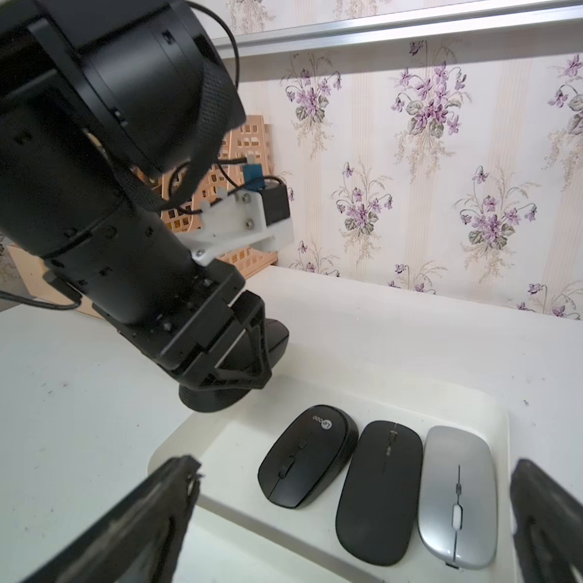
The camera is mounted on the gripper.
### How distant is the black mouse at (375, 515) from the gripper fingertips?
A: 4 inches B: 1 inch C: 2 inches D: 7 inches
D

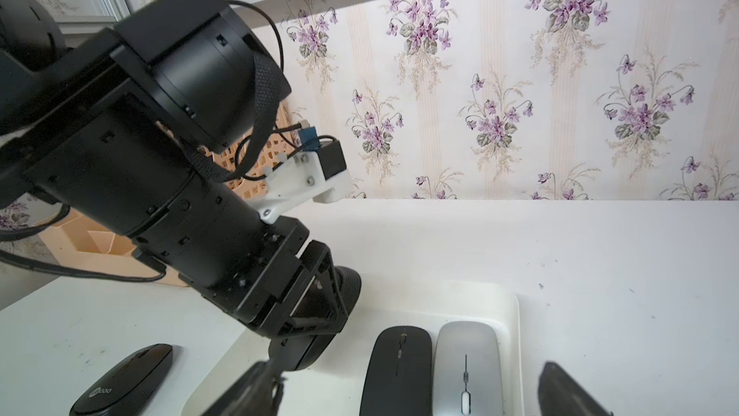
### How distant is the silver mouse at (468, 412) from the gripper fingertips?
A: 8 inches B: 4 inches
A

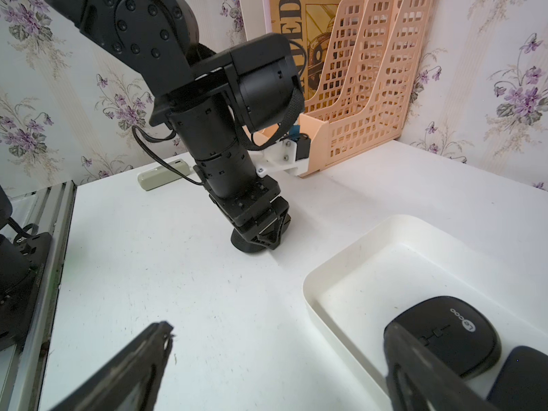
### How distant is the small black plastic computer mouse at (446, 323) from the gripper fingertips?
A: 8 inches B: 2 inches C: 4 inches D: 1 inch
A

